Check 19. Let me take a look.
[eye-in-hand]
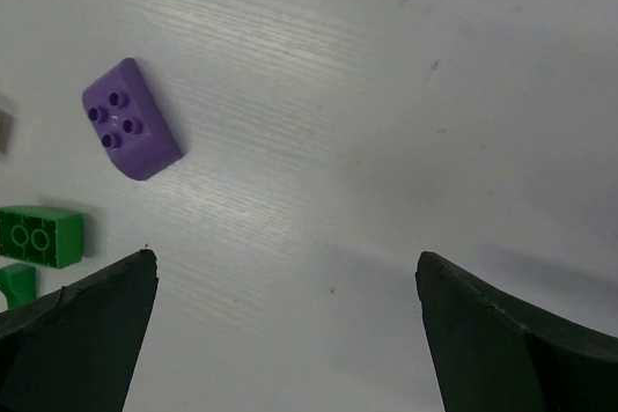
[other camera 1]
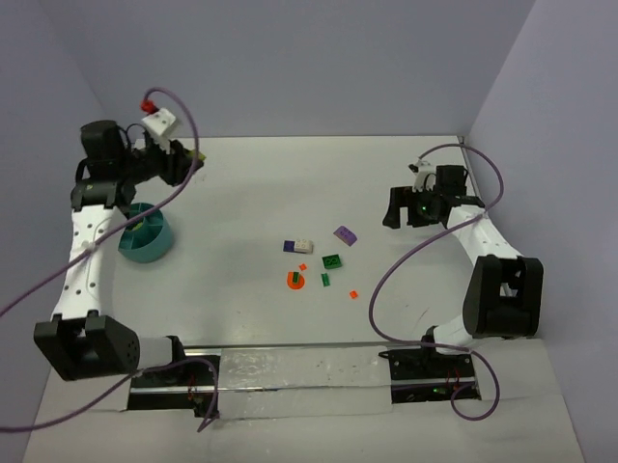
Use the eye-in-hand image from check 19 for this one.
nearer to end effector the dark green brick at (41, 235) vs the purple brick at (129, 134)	the purple brick
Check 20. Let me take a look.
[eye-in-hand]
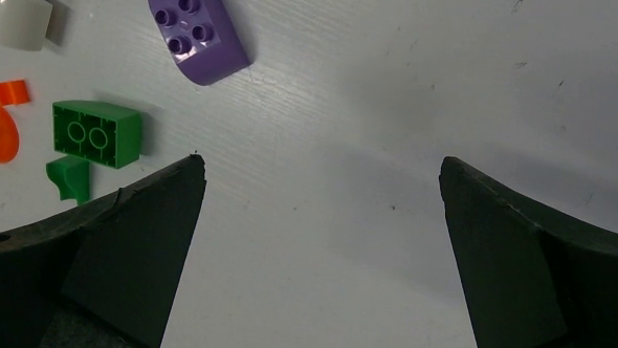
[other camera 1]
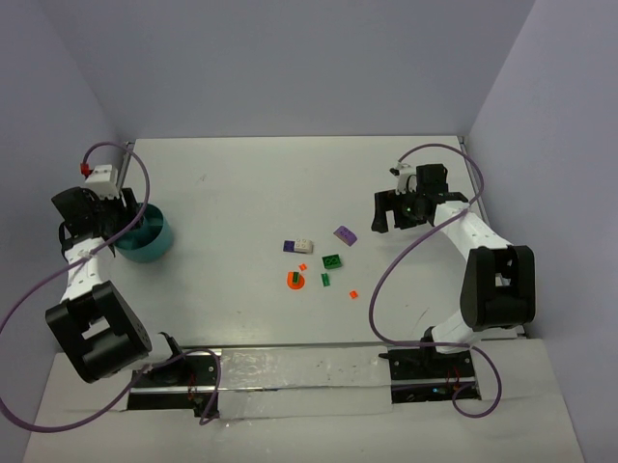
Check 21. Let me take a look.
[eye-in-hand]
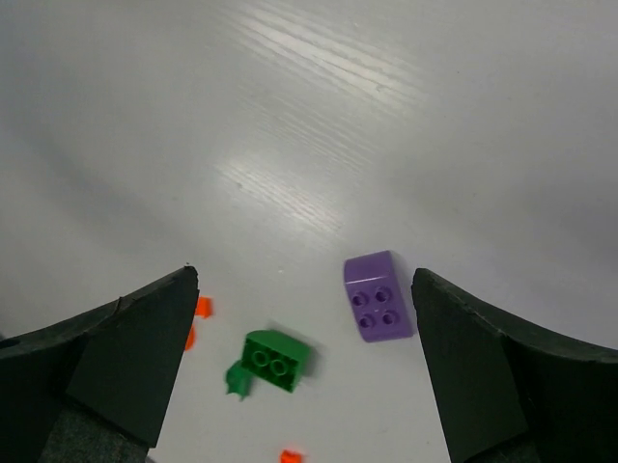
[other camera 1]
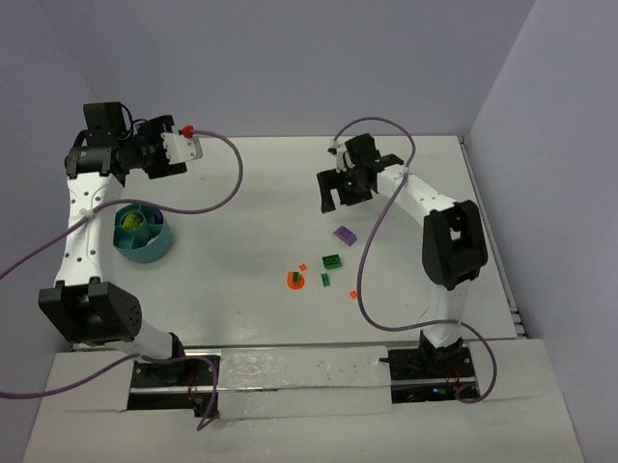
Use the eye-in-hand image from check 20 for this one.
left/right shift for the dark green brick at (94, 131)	139 mm left
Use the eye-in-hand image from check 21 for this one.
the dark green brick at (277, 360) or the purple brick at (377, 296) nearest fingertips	the purple brick
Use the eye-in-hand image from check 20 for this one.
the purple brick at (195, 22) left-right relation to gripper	left
